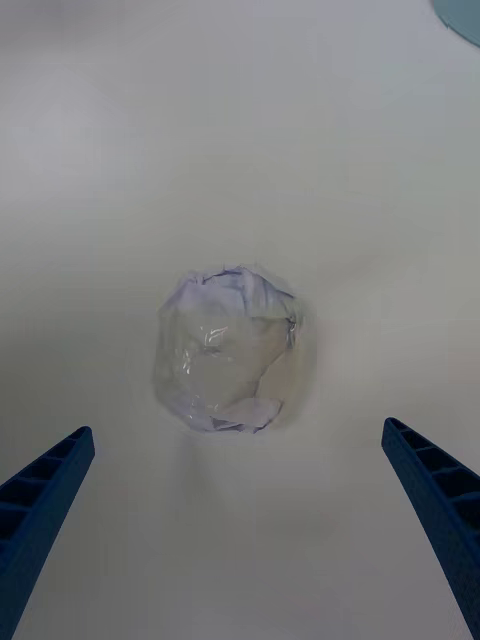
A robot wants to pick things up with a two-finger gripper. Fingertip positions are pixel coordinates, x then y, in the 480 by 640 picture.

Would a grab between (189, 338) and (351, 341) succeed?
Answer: No

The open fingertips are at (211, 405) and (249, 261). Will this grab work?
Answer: No

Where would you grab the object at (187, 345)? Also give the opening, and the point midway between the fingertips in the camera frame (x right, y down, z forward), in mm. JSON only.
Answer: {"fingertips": [[139, 396], [310, 310]], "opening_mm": 90, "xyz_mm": [-5, 14, 185]}

